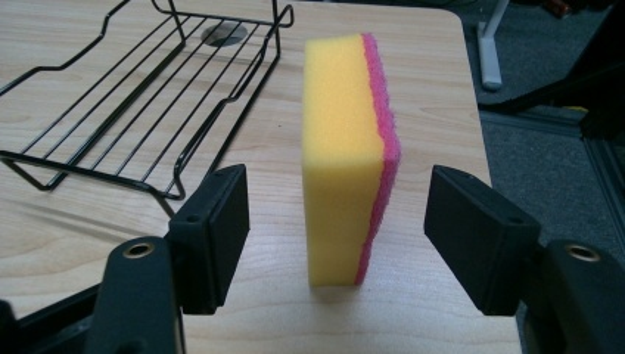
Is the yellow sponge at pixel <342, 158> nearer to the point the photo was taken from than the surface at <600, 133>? yes
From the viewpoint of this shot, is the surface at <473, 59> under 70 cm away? no
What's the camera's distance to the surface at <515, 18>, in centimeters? 153.1 cm
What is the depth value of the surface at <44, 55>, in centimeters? 33.2 cm
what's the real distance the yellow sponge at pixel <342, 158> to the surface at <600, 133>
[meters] 1.347 m
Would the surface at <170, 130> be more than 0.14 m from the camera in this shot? yes
